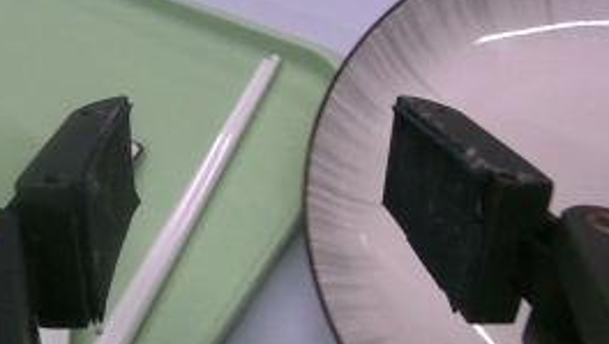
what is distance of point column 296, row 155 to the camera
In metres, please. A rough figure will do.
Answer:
0.19m
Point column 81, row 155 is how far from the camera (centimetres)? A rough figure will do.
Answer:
8cm
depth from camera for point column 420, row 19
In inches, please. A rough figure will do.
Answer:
7in
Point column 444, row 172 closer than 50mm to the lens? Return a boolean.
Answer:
false
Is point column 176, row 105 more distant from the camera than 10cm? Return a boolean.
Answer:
true
